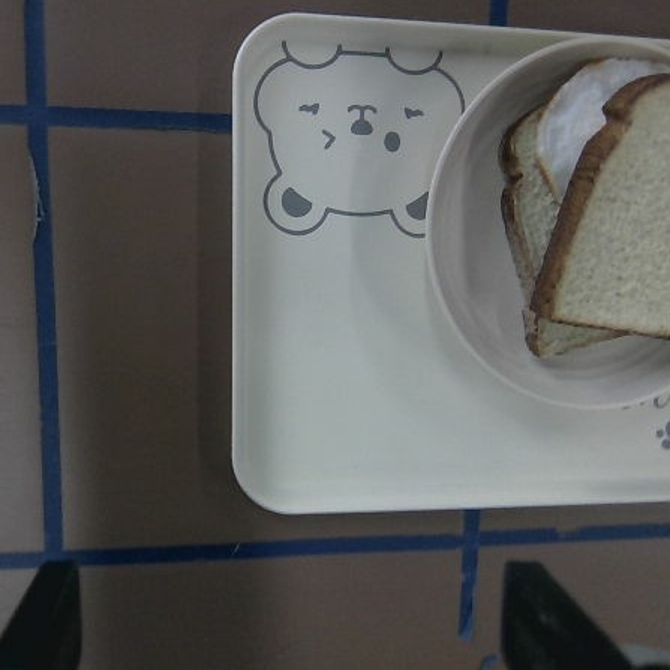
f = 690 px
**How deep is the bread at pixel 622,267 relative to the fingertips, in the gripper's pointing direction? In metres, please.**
0.203 metres

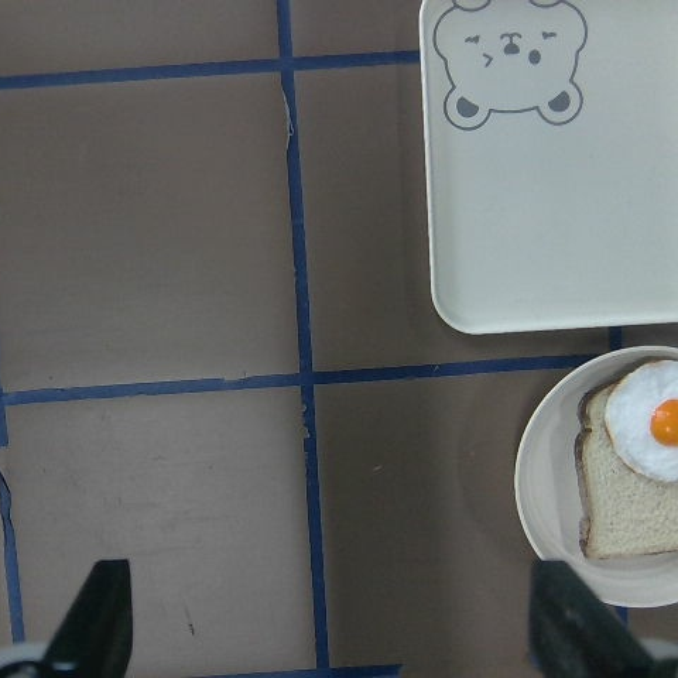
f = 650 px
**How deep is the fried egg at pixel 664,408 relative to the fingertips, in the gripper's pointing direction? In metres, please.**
0.319 metres

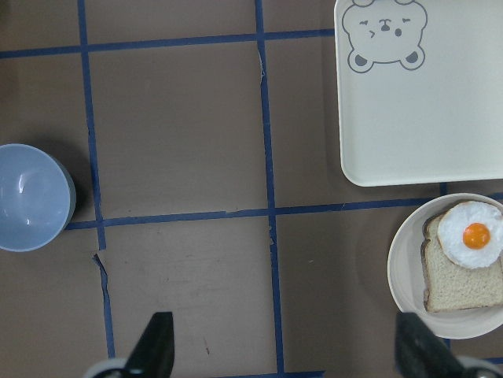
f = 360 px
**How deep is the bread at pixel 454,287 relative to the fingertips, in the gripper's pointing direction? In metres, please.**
0.323 metres

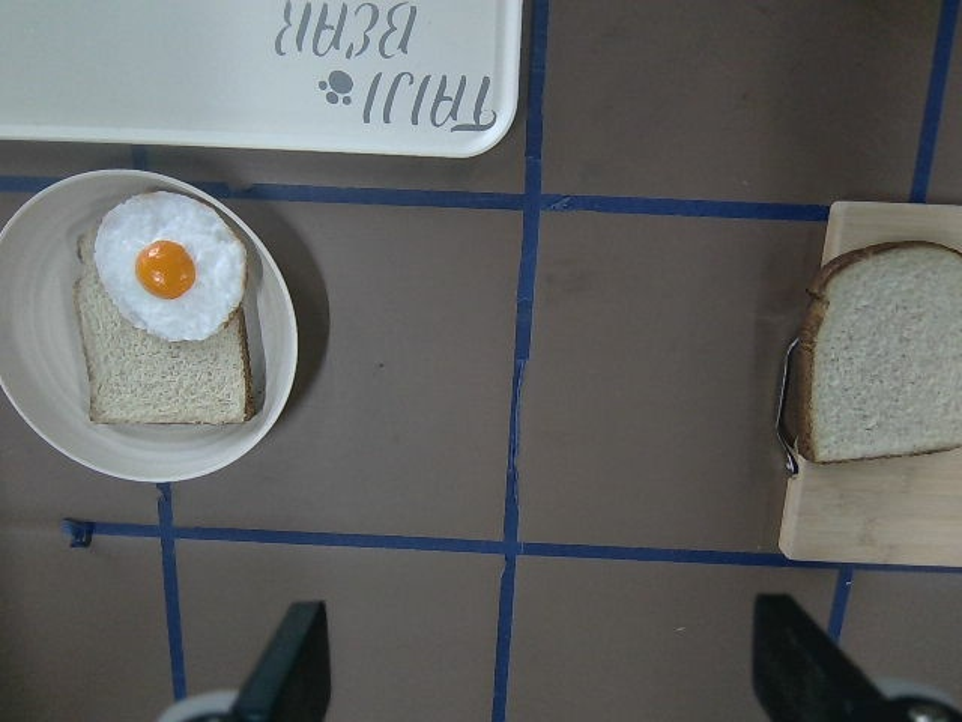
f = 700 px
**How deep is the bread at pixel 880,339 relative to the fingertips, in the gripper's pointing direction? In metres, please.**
0.272 metres

